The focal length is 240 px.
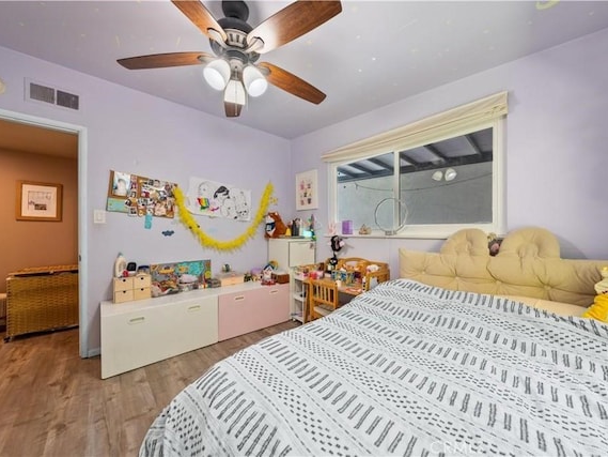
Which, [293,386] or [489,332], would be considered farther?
[489,332]

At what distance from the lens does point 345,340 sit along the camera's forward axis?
1.06m

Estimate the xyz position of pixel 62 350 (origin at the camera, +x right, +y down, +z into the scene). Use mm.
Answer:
(-2249, 1132, 2229)

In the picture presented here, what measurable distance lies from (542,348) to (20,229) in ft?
16.6

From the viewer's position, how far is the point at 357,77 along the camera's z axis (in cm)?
197

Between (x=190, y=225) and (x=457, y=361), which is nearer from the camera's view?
(x=457, y=361)

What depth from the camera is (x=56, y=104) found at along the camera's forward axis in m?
1.94

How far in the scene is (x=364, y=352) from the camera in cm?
97

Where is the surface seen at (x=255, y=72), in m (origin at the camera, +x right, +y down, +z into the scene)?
(-0.29, -0.92, 1.42)

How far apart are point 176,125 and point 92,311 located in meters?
1.92

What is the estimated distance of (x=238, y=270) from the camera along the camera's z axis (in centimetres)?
299

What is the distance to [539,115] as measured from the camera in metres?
1.63

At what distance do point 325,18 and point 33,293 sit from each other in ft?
12.1

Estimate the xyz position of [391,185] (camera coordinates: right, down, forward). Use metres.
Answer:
(0.91, -0.45, 2.51)

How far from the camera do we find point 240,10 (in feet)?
4.27

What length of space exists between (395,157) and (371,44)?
1.10m

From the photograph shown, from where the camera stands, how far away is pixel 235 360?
90cm

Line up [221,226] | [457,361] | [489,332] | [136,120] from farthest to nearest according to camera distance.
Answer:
1. [221,226]
2. [136,120]
3. [489,332]
4. [457,361]

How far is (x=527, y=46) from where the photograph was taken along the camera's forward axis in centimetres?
160

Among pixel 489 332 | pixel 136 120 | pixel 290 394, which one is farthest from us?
pixel 136 120

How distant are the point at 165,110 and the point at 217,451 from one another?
2781 mm

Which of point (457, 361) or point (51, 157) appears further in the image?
point (51, 157)

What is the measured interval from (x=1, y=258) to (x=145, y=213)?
232 centimetres
